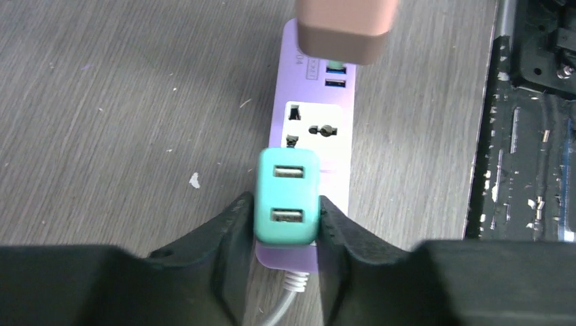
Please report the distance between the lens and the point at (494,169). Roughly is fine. 9 in, roughly.
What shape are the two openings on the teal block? Rectangular
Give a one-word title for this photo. Gripping
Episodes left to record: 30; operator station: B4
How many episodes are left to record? There are 30 episodes left to record.
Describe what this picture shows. A dark gripper holds a teal block with two slots above a purple and white power strip on a grey surface, with a pink block partly in view at the top.
